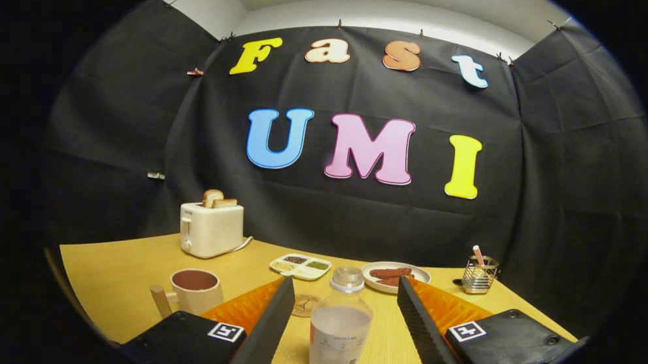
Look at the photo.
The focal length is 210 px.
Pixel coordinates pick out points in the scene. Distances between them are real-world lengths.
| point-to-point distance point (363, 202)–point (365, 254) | 9 inches |
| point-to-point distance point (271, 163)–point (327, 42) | 33 inches |
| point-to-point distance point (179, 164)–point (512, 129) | 69 inches |
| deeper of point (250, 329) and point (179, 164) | point (179, 164) |
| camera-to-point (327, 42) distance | 37 inches |
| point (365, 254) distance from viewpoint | 31 inches |
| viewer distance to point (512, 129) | 28 inches |
